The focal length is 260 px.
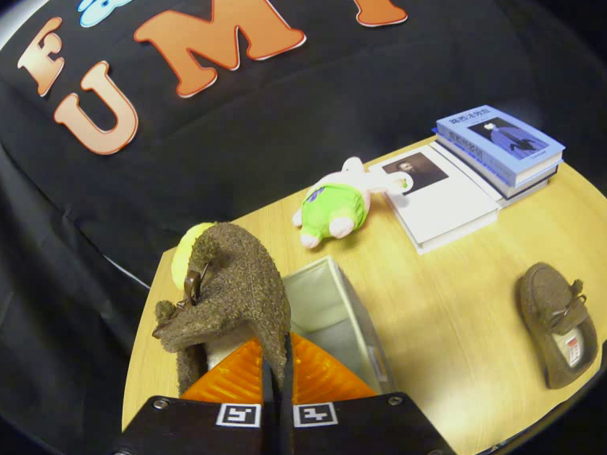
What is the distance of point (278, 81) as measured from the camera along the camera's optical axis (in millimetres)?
562

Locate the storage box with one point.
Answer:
(339, 319)

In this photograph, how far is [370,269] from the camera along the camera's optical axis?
1.403ft

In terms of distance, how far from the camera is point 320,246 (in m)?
0.520

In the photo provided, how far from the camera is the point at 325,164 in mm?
741

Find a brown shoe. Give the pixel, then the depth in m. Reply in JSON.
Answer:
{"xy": [231, 290], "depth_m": 0.139}

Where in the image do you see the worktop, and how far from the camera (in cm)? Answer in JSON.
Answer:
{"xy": [462, 303], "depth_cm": 30.6}

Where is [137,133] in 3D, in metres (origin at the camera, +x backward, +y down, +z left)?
(-0.597, -0.317, 0.474)

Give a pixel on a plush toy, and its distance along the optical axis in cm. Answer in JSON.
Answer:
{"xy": [339, 204], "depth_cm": 42.6}

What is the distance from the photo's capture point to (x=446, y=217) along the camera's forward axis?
385 millimetres

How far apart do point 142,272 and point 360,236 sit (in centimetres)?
97.8

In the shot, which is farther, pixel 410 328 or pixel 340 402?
pixel 410 328

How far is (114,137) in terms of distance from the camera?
0.588 meters

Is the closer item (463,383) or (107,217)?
(463,383)

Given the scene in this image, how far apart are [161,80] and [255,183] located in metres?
0.447

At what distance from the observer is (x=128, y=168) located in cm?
66.7

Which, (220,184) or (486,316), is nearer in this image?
(486,316)

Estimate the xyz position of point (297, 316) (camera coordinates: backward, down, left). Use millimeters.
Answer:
(-306, 127, 6)

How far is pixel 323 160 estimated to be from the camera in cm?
73.2

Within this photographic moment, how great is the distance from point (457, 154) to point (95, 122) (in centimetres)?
97.4

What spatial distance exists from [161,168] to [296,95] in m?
0.464
